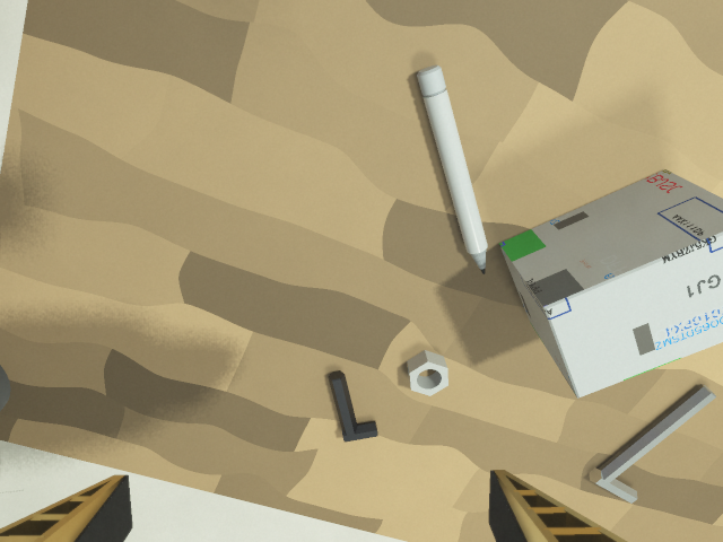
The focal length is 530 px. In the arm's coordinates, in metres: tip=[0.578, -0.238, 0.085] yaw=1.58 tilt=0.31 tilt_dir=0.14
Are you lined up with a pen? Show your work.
Pen: pixel (453, 162)
Going straight down, the gripper lands at: (319, 240)
Gap right in the image: about 0.056 m
Gap up in the image: about 0.038 m
Image right, in the arm's axes = (cos(yaw), sin(yaw)) = (cos(1.58), sin(1.58)) = (-0.009, 1.000)
Image up, in the arm's axes = (-sin(yaw), cos(yaw)) = (-1.000, -0.009)
Move = gap right * image right + gap up * image up = 0.056 * (-0.009, 1.000) + 0.038 * (-1.000, -0.009) = (-0.039, 0.056) m
New position = tip + move = (0.578, -0.238) + (-0.039, 0.056) = (0.539, -0.182) m
Length of the move = sqrt((-0.039)^2 + 0.056^2) = 0.068 m
Lined up (within 0.02 m)? 0.068 >= 0.02, so no
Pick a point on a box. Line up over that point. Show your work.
Box: pixel (625, 280)
Going straight down, the gripper lands at: (319, 240)
Gap right in the image: about 0.111 m
Gap up in the image: about 0.007 m (as if seen from straight overhead; perspective puts the point's pixel below the landing spot)
Image right, in the arm's axes = (cos(yaw), sin(yaw)) = (cos(1.58), sin(1.58)) = (-0.009, 1.000)
Image up, in the arm's axes = (-sin(yaw), cos(yaw)) = (-1.000, -0.009)
Move = gap right * image right + gap up * image up = 0.111 * (-0.009, 1.000) + 0.007 * (-1.000, -0.009) = (-0.008, 0.111) m
New position = tip + move = (0.578, -0.238) + (-0.008, 0.111) = (0.570, -0.127) m
Length of the move = sqrt((-0.008)^2 + 0.111^2) = 0.111 m
Lined up before moving (within 0.02 m)? 0.111 >= 0.02, so no
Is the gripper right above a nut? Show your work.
Nut: pixel (427, 381)
Going straight down, the gripper lands at: (319, 240)
Gap right in the image: about 0.054 m
Gap up in the image: about -0.080 m
Image right, in the arm's axes = (cos(yaw), sin(yaw)) = (cos(1.58), sin(1.58)) = (-0.009, 1.000)
Image up, in the arm's axes = (-sin(yaw), cos(yaw)) = (-1.000, -0.009)
Move = gap right * image right + gap up * image up = 0.054 * (-0.009, 1.000) + (-0.080) * (-1.000, -0.009) = (0.080, 0.055) m
New position = tip + move = (0.578, -0.238) + (0.080, 0.055) = (0.658, -0.183) m
Length of the move = sqrt(0.080^2 + 0.055^2) = 0.097 m
Lined up (within 0.02 m)? 0.097 >= 0.02, so no
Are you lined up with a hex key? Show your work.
Hex key: pixel (348, 412)
Going straight down, the gripper lands at: (319, 240)
Gap right in the image: about 0.012 m
Gap up in the image: about -0.096 m
Image right, in the arm's axes = (cos(yaw), sin(yaw)) = (cos(1.58), sin(1.58)) = (-0.009, 1.000)
Image up, in the arm's axes = (-sin(yaw), cos(yaw)) = (-1.000, -0.009)
Move = gap right * image right + gap up * image up = 0.012 * (-0.009, 1.000) + (-0.096) * (-1.000, -0.009) = (0.096, 0.013) m
New position = tip + move = (0.578, -0.238) + (0.096, 0.013) = (0.674, -0.225) m
Length of the move = sqrt(0.096^2 + 0.013^2) = 0.097 m
Lined up (within 0.02 m)? 0.097 >= 0.02, so no
